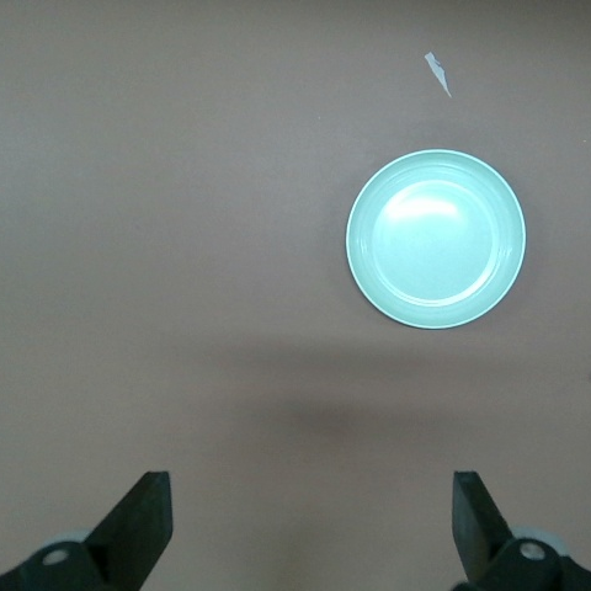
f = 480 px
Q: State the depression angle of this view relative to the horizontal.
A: about 80 degrees
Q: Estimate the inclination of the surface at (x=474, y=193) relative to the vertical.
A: about 78 degrees
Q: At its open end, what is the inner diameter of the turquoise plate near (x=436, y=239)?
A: about 19 cm
